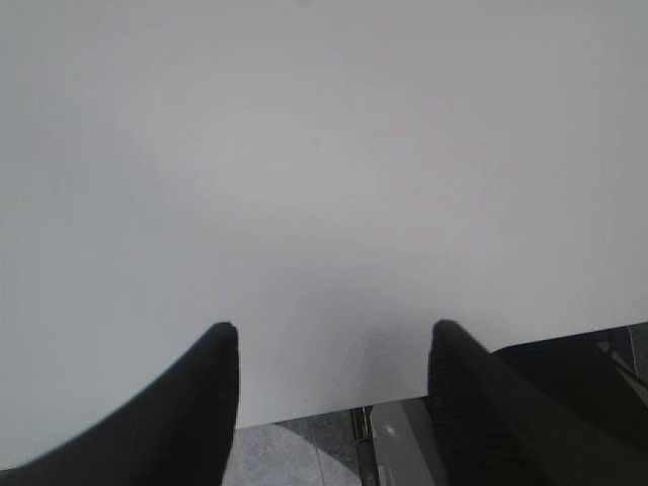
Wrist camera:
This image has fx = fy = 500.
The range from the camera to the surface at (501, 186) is 0.357 m.
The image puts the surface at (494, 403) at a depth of 0.082 m.
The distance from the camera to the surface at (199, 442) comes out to 0.090 m.
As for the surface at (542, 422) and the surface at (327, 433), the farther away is the surface at (327, 433).
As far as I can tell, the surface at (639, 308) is 0.358 m from the camera.
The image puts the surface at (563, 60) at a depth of 0.354 m.
